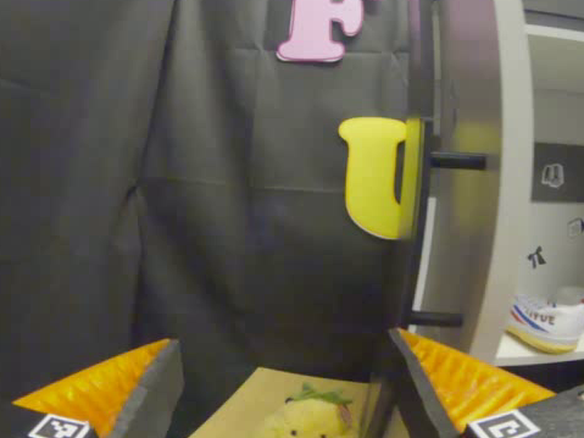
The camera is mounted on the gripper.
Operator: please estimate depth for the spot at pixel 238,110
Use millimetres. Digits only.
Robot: 1017
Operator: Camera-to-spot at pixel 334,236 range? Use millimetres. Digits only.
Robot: 1013
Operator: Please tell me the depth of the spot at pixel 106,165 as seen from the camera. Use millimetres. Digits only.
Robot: 915
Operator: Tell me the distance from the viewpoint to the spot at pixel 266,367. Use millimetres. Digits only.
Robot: 1123
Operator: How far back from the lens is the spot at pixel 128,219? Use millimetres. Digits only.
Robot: 1022
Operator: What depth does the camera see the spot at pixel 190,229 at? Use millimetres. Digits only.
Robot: 1063
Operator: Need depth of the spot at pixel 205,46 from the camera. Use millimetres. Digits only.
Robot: 1013
